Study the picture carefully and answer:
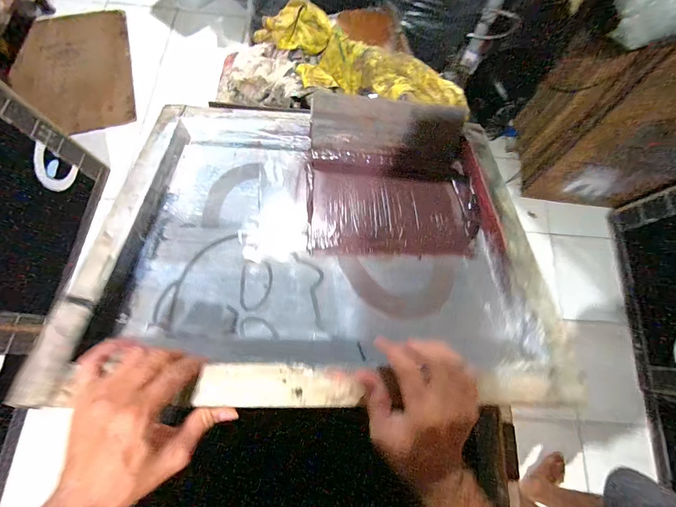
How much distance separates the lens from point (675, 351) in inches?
45.28

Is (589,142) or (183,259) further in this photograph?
(589,142)

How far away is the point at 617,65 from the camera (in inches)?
39.62

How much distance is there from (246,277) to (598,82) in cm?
140.4

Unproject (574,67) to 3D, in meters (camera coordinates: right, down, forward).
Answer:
(0.912, -0.719, 1.161)

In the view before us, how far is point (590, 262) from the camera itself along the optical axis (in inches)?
55.56

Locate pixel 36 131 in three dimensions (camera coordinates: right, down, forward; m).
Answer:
(-1.049, -0.424, 1.047)

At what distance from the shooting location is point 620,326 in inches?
54.21

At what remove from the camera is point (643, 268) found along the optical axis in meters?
1.265

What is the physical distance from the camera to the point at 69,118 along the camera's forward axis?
1.564 m

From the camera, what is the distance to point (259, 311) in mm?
386

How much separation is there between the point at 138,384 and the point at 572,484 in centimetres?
152.9

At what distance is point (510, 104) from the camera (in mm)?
1318

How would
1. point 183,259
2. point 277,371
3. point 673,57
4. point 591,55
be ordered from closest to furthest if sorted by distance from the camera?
point 277,371
point 183,259
point 673,57
point 591,55

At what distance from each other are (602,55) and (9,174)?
2.094m

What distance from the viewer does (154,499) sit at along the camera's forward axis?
17.71 inches

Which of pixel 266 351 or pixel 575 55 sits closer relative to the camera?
pixel 266 351

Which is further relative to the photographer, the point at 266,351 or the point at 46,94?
the point at 46,94

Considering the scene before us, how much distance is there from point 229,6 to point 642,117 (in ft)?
6.479

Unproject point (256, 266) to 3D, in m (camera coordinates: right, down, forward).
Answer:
(-0.113, 0.018, 0.419)

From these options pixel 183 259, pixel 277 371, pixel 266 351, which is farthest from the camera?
pixel 183 259

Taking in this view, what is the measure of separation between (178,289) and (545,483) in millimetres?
1350

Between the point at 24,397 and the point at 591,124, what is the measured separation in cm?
162.7
